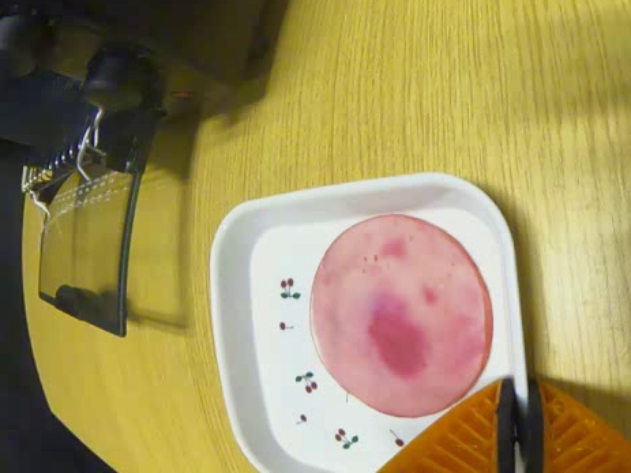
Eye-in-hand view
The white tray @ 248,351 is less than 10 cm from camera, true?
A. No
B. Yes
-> A. No
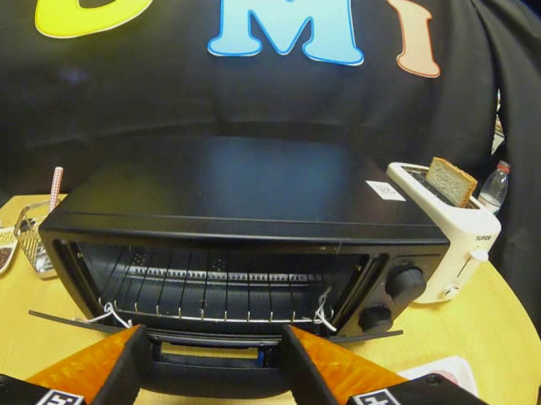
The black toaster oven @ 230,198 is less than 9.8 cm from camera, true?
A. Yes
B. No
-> B. No
